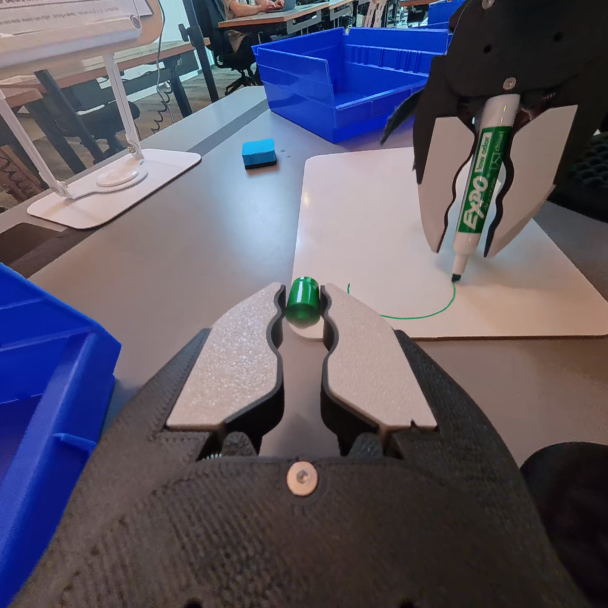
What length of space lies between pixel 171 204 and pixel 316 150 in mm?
236

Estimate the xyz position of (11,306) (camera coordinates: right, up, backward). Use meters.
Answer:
(-0.150, -0.001, -0.131)

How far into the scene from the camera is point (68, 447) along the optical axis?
4.74 inches

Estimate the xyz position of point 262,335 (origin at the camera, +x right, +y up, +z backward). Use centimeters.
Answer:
(-1.5, -1.1, -9.1)

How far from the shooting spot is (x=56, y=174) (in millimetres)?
2192

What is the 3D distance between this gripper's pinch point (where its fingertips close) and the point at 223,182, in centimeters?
30.1

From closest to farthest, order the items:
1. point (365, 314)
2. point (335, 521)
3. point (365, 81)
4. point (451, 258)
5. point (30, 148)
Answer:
point (335, 521), point (365, 314), point (451, 258), point (30, 148), point (365, 81)

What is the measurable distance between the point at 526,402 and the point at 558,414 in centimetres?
1.5

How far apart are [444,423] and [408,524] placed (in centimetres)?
2.7

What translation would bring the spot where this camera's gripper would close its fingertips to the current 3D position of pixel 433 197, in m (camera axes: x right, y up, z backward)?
(0.096, 0.070, -0.044)

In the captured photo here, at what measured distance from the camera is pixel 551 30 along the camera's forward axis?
13.3 cm

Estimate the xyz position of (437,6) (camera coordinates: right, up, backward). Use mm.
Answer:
(537, 1192, -1023)

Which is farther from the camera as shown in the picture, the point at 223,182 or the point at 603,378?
the point at 223,182

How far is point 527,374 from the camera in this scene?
15.9cm

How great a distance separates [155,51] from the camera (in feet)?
4.881

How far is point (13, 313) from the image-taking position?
0.440ft

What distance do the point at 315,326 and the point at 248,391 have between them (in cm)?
12.7

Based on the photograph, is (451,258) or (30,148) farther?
(30,148)

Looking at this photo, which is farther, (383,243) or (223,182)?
(223,182)

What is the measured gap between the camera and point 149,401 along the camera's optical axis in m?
0.069

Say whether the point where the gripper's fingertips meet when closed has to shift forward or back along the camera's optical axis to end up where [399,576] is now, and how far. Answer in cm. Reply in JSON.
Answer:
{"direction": "back", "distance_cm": 10.6}

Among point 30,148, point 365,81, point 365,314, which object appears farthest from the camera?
point 365,81

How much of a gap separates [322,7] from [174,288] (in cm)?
416.8

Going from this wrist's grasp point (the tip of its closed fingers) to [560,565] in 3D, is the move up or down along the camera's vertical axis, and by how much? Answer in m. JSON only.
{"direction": "down", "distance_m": 0.053}

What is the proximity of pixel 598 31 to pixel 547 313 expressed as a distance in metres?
0.155

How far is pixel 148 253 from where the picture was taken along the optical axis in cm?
27.8

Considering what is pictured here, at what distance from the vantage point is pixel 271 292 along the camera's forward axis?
11.6cm
